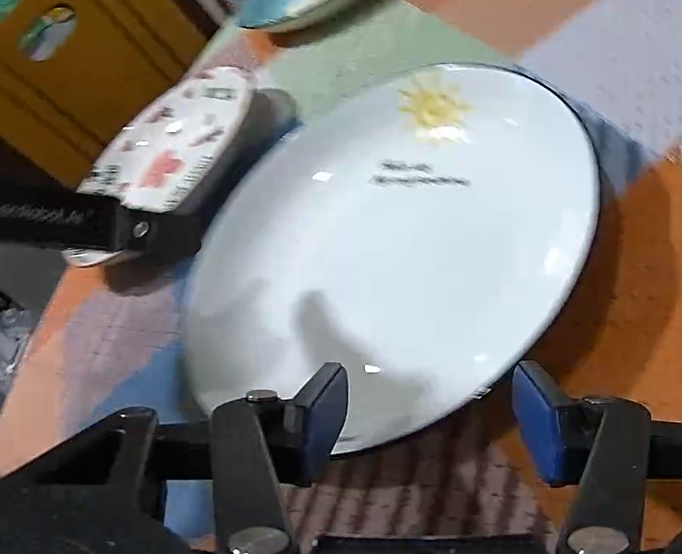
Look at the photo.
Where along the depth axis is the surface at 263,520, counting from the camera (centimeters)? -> The depth is 6 cm.
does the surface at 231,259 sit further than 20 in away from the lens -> No.
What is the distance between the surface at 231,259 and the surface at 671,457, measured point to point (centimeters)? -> I'd say 26 cm.
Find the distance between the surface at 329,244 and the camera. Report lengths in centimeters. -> It's 30 cm away.
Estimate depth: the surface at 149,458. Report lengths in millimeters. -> 81 mm.
